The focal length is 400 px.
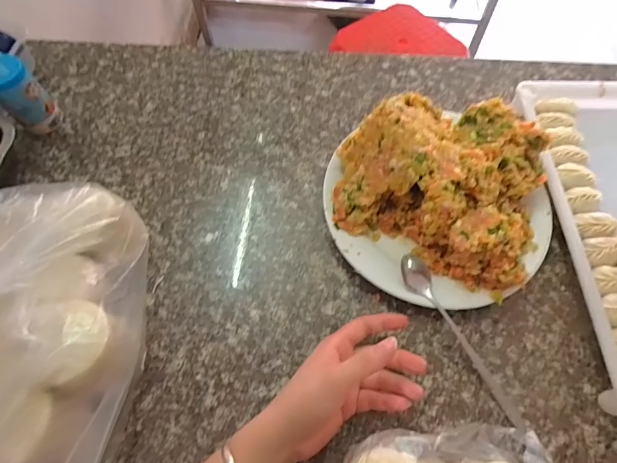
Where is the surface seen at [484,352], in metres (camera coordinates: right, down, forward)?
(0.175, 0.118, 0.396)

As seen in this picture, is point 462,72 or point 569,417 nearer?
point 569,417

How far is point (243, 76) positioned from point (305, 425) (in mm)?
449

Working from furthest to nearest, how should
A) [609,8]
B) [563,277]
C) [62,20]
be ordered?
1. [609,8]
2. [62,20]
3. [563,277]

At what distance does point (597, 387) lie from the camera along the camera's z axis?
1.239 ft

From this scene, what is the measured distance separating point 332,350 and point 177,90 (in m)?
0.415

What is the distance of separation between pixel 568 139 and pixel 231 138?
0.413 metres

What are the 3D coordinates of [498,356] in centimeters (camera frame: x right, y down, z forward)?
(18.8, 12.1, 39.4)

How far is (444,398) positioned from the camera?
38.1 cm

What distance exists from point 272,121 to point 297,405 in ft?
1.151

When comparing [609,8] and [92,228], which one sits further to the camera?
[609,8]

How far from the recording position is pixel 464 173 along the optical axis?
369mm

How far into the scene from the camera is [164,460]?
0.374 meters

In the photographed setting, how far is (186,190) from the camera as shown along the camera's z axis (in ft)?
1.591

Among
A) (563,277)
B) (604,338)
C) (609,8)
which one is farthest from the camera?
(609,8)

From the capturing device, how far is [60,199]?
1.293ft

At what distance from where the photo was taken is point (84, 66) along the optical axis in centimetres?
57.6

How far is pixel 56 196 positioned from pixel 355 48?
0.818 m

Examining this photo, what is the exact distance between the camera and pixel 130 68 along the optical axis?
570 mm

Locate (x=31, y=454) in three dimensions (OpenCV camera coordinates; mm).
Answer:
(-199, 160, 315)

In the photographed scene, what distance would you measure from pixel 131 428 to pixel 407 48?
3.190ft

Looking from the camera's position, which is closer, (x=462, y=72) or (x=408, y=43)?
(x=462, y=72)

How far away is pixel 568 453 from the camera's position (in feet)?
1.173
